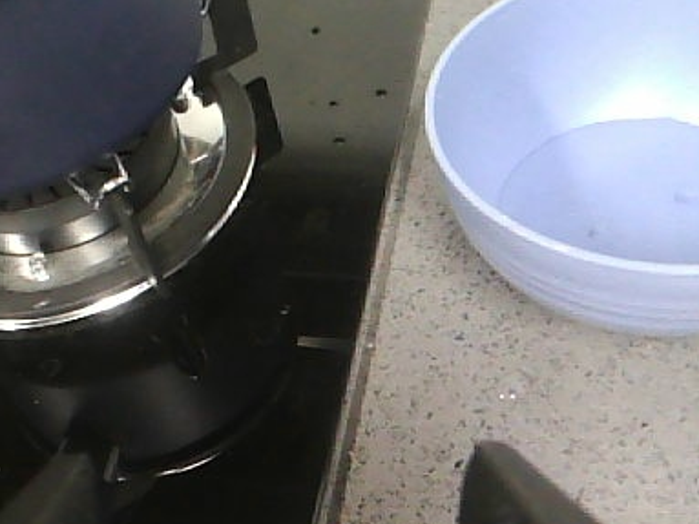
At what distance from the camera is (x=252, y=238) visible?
369 mm

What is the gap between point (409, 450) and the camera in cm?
30.4

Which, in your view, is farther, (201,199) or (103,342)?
(201,199)

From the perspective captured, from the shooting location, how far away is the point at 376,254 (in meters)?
0.362

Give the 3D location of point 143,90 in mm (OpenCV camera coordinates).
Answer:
(-74, -61, 315)

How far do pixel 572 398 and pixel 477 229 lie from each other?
2.81 inches

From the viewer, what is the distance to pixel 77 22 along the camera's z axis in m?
0.280

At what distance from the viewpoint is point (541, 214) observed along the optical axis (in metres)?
0.348

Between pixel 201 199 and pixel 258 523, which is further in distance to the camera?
pixel 201 199

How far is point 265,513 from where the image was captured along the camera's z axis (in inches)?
11.42

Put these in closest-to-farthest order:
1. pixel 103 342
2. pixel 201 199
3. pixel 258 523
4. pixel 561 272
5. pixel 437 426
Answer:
pixel 561 272 < pixel 258 523 < pixel 437 426 < pixel 103 342 < pixel 201 199

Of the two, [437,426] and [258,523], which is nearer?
[258,523]

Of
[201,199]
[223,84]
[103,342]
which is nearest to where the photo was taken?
[103,342]

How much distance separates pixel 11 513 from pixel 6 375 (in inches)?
10.45

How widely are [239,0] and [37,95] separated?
148 mm

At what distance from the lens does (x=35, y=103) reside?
0.944 ft

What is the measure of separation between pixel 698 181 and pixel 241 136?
189mm

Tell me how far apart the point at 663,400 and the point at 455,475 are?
0.241 feet

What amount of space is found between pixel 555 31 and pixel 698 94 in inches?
2.36

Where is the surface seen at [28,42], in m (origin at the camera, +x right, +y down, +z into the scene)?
(-0.100, -0.068, 0.273)

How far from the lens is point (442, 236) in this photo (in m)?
0.364

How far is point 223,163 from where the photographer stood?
1.280 feet

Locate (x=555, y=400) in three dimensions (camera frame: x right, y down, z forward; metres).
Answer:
(0.070, 0.047, 0.310)
